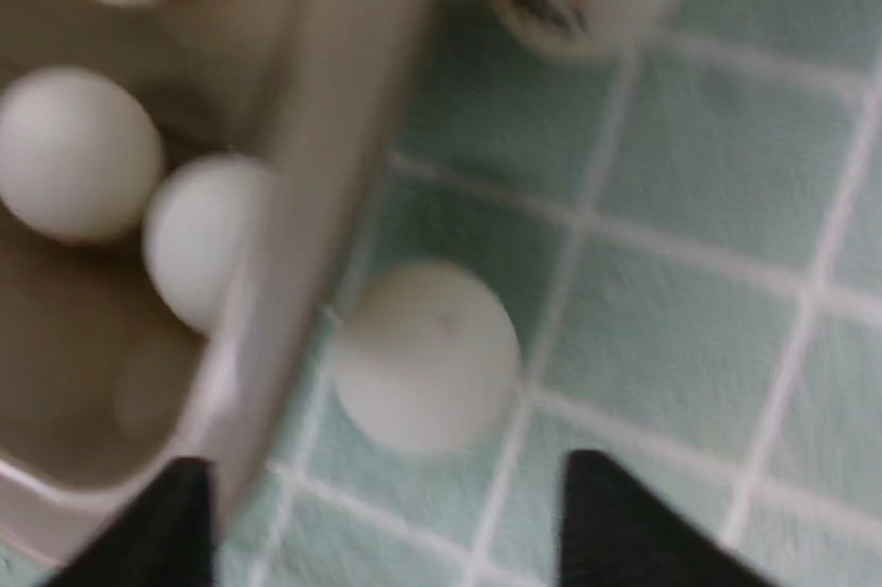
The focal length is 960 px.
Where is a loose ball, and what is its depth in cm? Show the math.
Location: (428, 356)
Edge pixels: (360, 295), (496, 430)
Apparent span = √((496 − 360)² + (430 − 295)²) = 192 px
True span ≈ 4.3 cm
Distance = focal length × true span ÷ apparent span = 960 × 4.3 ÷ 192 = 21.5 cm
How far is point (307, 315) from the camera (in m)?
0.149
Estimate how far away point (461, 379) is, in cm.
20.4
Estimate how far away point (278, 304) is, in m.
0.149
